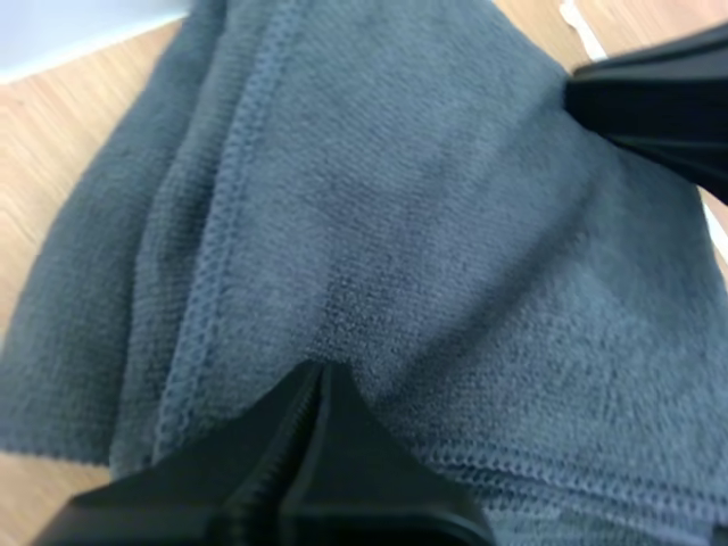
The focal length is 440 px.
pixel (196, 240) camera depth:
0.121 m
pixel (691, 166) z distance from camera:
0.164 m
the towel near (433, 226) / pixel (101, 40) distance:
0.111 m
